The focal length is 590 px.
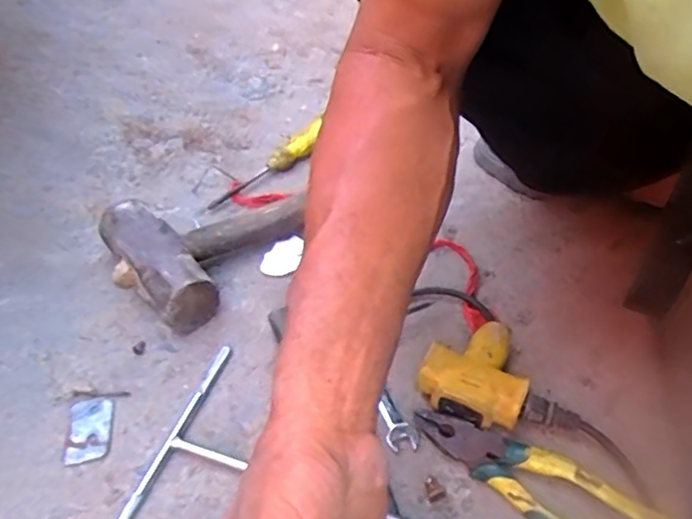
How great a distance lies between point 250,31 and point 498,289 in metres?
0.61

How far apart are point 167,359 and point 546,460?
0.33m

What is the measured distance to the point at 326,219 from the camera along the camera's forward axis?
342mm

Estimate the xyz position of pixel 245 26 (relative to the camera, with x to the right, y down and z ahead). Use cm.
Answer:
(-15.8, -37.3, 95.6)

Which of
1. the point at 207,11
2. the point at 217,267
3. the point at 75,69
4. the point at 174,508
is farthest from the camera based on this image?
the point at 207,11

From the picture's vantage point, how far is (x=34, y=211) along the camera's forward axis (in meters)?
0.67

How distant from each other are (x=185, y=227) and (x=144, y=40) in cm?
44.8

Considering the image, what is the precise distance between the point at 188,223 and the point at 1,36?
1.884ft

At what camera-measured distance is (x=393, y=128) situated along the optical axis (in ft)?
1.16

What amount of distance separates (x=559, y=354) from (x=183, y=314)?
33.1 centimetres

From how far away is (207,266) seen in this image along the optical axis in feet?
1.92

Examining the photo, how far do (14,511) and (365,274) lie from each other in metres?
0.33

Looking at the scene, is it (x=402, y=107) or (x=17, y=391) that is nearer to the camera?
(x=402, y=107)

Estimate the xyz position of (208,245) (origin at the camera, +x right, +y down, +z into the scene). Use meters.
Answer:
(-0.130, -0.014, 0.572)

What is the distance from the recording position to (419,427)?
0.47m

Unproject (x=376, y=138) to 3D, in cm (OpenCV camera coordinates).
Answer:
(1.8, -7.2, 35.1)

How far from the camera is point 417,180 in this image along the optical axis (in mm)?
358

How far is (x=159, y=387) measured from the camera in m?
0.51

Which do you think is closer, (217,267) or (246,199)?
(217,267)

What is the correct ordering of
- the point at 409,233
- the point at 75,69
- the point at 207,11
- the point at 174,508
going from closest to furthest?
the point at 409,233 → the point at 174,508 → the point at 75,69 → the point at 207,11

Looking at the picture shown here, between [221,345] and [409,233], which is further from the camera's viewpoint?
[221,345]

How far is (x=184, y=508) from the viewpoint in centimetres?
44.1

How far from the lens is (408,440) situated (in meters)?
0.46
